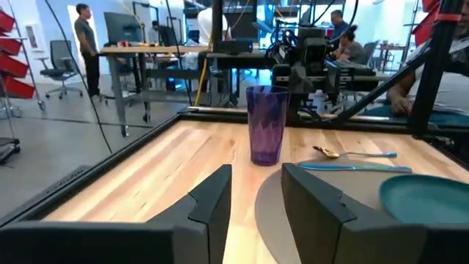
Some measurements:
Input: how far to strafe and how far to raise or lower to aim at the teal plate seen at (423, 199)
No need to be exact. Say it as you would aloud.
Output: right by thirty centimetres, down by eighteen centimetres
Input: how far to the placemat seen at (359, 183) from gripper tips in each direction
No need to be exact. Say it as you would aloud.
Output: right by twenty-two centimetres, down by eighteen centimetres, forward by twenty-nine centimetres
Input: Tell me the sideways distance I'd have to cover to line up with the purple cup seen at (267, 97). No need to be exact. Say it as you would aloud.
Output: right by five centimetres
